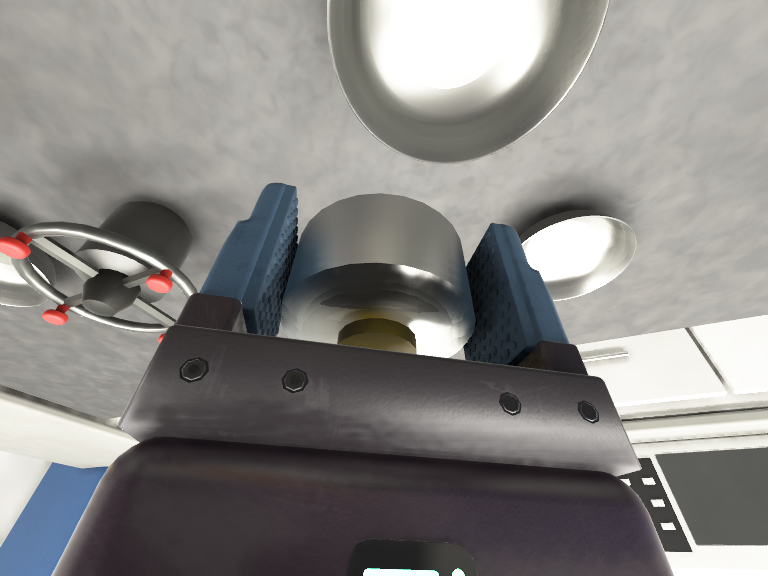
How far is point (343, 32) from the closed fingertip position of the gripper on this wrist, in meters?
0.259

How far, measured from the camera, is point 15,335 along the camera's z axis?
0.798 meters

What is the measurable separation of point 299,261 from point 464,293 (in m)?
0.055

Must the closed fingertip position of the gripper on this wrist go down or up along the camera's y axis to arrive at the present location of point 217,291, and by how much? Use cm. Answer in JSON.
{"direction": "down", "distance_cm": 1.8}

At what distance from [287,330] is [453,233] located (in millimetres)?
71

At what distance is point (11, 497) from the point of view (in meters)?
1.878

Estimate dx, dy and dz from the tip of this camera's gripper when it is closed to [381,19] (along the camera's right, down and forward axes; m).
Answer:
(-0.004, -0.236, 0.180)

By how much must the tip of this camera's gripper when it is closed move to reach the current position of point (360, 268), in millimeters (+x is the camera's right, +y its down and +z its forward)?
(-8, 12, -35)

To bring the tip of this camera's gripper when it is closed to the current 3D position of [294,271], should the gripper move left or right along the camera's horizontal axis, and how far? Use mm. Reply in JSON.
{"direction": "left", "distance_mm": 31}

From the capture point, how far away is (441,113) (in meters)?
0.366

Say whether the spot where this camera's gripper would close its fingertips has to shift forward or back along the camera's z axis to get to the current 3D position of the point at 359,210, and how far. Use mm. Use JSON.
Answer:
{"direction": "back", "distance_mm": 20}

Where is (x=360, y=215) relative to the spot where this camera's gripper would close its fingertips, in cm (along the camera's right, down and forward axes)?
(-0.9, -0.6, -2.2)

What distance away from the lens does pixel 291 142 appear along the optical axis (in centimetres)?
41.6

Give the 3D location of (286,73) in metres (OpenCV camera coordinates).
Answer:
(-0.106, -0.233, 0.357)

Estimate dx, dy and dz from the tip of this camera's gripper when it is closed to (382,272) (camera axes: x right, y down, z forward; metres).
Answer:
(-0.002, 0.013, -0.035)

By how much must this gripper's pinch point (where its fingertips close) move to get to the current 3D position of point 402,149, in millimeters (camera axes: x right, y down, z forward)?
(18, -128, 215)

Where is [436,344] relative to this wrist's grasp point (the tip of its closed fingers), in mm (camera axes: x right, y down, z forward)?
(18, 38, -11)

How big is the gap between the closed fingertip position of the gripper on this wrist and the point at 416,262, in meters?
0.036

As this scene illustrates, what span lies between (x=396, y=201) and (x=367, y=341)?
0.160ft

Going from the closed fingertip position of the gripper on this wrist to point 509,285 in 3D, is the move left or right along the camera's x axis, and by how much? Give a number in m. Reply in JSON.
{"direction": "right", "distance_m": 0.037}
